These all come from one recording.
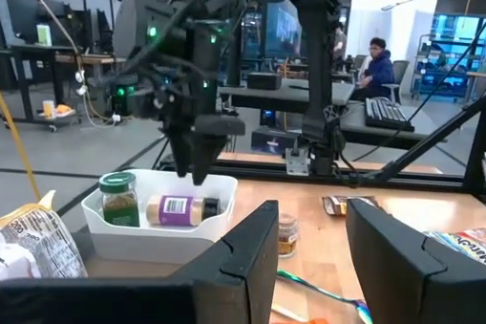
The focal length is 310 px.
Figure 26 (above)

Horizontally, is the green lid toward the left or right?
left
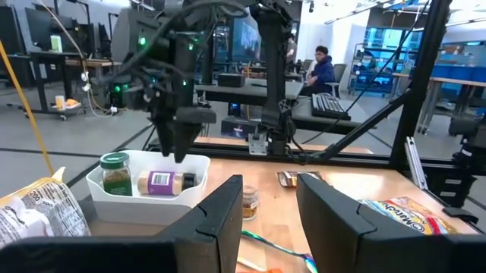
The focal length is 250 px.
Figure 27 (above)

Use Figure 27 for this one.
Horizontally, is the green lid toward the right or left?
left
